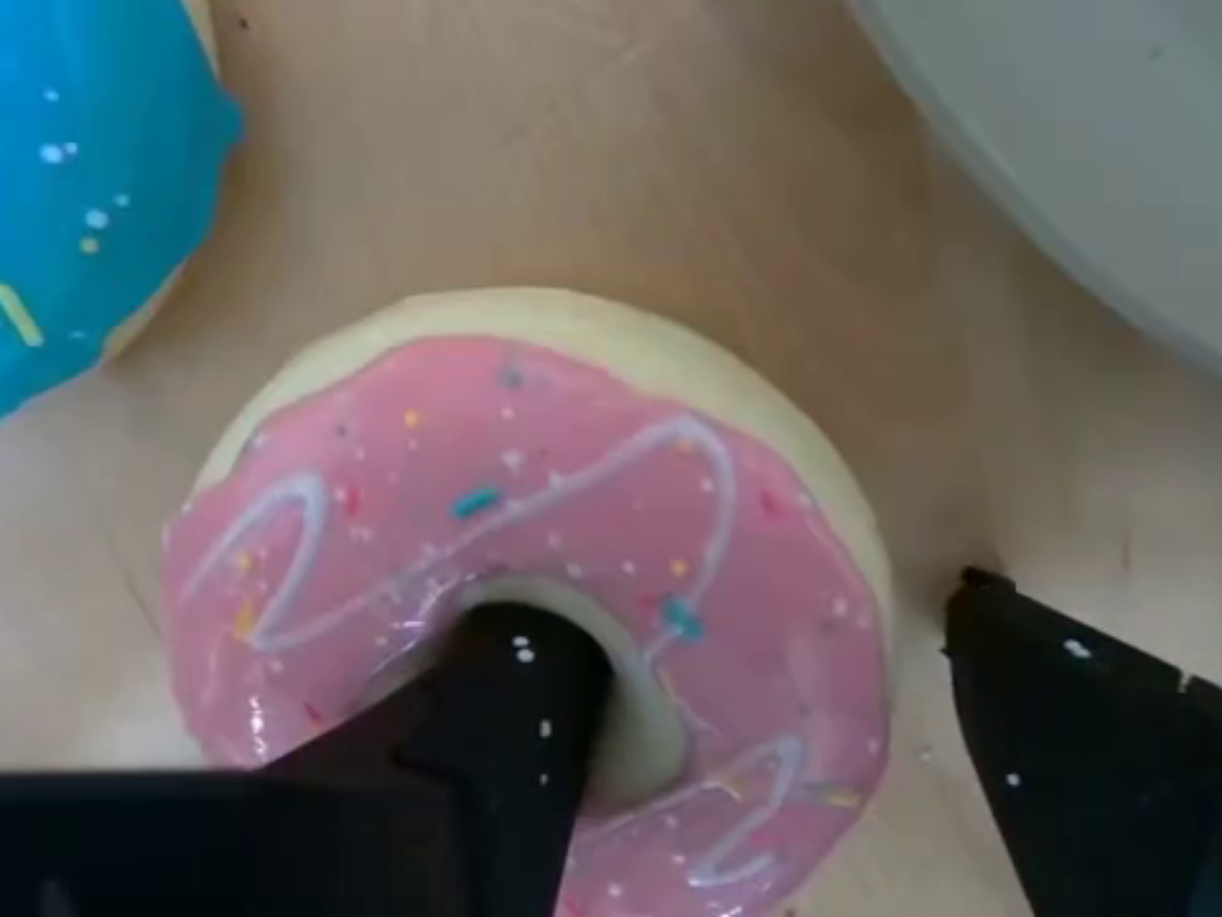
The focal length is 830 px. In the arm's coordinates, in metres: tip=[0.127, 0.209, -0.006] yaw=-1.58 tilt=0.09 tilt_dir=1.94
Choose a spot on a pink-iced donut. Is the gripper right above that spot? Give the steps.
Pink-iced donut: at (540, 551)
Going straight down, the gripper lands at: (772, 601)
Error right in the picture ≈ -0.023 m
Error up in the picture ≈ 0.019 m
Picture right, in the arm's axes = (cos(yaw), sin(yaw)) = (cos(-1.58), sin(-1.58)) = (-0.009, -1.000)
Picture up, in the arm's axes = (-sin(yaw), cos(yaw)) = (1.000, -0.009)
Move = error right · picture right + error up · picture up = -0.023 · (-0.009, -1.000) + 0.019 · (1.000, -0.009) = (0.019, 0.023) m
New position = tip + move = (0.127, 0.209) + (0.019, 0.023) = (0.146, 0.232) m
Length of the move = √(0.019² + 0.023²) = 0.030 m
Lined up (within 0.02 m)? 0.030 ≥ 0.02, so no
